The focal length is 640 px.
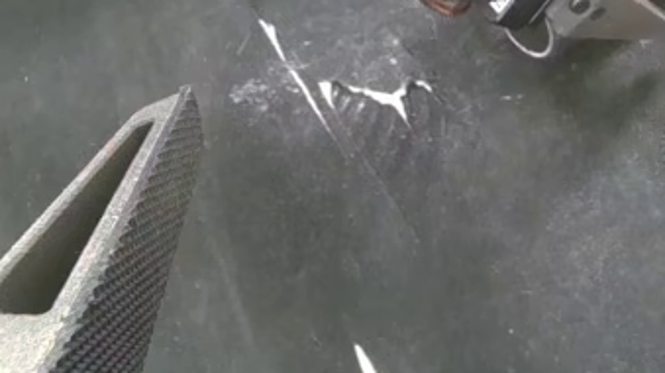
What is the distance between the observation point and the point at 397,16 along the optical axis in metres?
0.362

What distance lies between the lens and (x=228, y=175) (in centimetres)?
35.5

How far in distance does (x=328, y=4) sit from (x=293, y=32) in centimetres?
2.7

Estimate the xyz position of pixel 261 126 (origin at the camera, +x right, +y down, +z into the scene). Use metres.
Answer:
(-0.039, -0.034, 0.361)

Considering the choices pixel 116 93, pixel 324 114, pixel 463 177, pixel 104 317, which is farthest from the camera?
pixel 116 93

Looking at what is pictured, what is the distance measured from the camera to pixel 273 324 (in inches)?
12.30

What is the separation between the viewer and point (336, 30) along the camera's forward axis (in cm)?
37.1

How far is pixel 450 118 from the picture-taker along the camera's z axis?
12.79 inches

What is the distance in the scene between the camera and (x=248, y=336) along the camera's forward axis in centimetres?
31.4

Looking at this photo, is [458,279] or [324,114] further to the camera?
[324,114]

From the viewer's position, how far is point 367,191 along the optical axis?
0.325 metres

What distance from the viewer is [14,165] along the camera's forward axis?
410 mm

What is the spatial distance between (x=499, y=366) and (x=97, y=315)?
0.215m

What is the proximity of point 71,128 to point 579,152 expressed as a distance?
301mm

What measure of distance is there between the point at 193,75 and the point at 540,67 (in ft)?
0.671

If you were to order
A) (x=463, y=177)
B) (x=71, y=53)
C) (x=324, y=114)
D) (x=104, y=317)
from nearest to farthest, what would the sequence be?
(x=104, y=317), (x=463, y=177), (x=324, y=114), (x=71, y=53)

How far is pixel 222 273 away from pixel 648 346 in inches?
7.91

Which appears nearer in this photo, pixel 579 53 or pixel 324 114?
pixel 579 53

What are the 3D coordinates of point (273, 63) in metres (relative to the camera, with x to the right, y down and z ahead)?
(-0.034, -0.072, 0.376)

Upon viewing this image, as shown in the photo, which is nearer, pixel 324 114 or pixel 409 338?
pixel 409 338

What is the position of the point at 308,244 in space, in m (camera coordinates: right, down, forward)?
(-0.011, 0.028, 0.323)

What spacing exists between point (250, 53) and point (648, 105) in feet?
0.737

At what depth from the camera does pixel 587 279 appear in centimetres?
27.2
